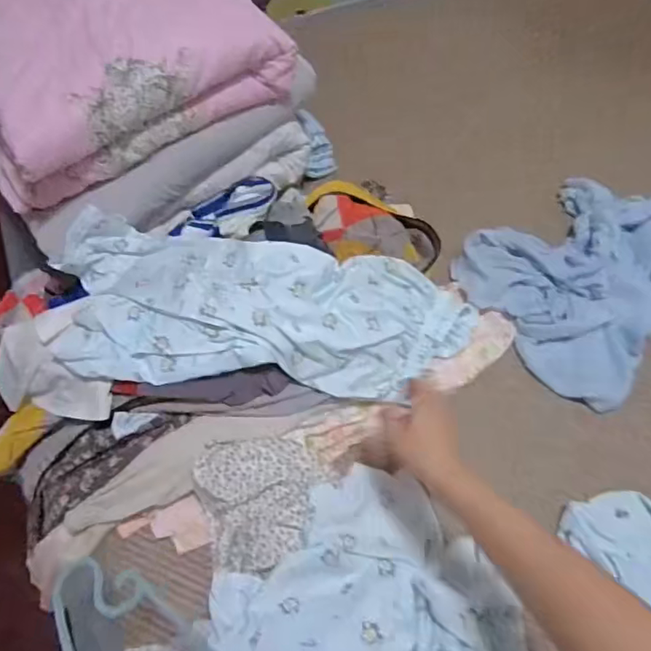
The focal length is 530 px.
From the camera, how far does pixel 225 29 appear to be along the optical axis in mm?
693

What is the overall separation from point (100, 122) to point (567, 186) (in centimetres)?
75.2

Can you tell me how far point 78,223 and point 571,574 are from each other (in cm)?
65.0

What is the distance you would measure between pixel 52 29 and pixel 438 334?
2.239 ft

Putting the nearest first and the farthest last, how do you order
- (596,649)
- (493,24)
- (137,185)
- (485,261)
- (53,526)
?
(596,649), (53,526), (137,185), (485,261), (493,24)

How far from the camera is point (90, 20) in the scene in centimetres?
68.9

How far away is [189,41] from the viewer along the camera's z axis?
2.184ft

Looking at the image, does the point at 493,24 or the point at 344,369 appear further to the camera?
the point at 493,24

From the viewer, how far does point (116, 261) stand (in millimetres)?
725

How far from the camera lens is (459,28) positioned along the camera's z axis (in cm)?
167.1

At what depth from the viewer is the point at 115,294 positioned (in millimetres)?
645

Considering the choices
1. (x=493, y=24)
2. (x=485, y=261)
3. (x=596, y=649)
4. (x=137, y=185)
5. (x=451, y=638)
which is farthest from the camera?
(x=493, y=24)

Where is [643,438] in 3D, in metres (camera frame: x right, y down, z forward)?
(0.392, 0.135, 0.710)

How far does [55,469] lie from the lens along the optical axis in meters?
0.642

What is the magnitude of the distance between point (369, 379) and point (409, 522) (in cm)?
16.5

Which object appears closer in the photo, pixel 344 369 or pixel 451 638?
pixel 451 638

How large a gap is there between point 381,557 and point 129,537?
29.0 cm

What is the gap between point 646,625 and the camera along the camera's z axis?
36.6 cm

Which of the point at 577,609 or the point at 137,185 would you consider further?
the point at 137,185

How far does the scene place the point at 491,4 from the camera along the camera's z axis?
5.293 ft

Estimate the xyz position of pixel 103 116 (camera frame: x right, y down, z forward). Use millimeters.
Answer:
(-281, -263, 623)

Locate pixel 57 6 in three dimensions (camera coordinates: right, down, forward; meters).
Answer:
(-0.397, -0.472, 0.709)

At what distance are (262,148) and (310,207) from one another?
0.128 metres
